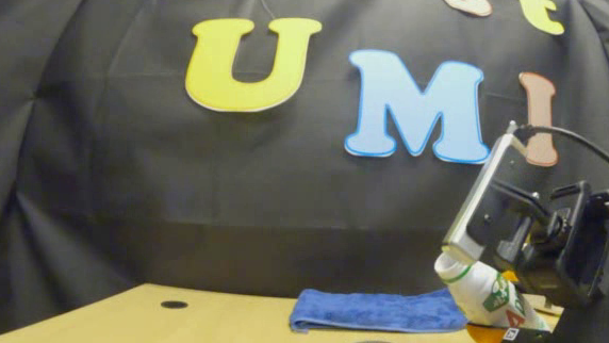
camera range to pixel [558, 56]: 874 millimetres
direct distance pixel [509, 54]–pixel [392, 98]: 460 millimetres
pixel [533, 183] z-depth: 801 millimetres
